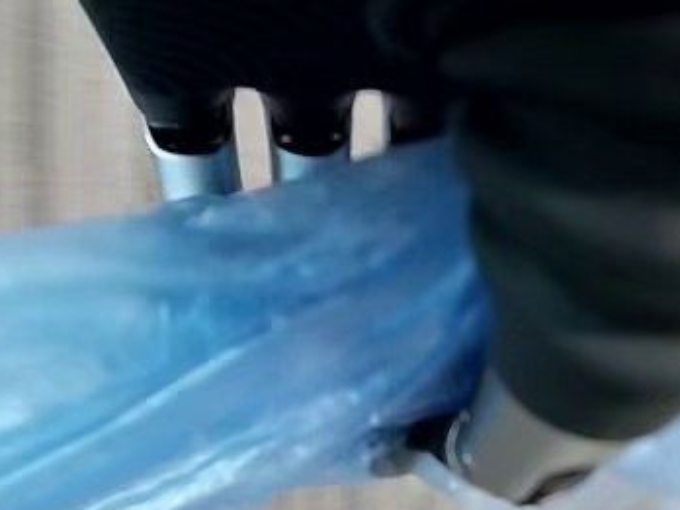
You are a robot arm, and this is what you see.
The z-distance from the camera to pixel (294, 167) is 0.150 m.
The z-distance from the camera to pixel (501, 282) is 0.066 m.
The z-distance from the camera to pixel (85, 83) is 0.643 m.
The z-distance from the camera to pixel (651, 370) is 0.059 m.
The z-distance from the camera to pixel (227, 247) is 0.129 m.
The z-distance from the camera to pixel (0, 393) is 0.122 m.
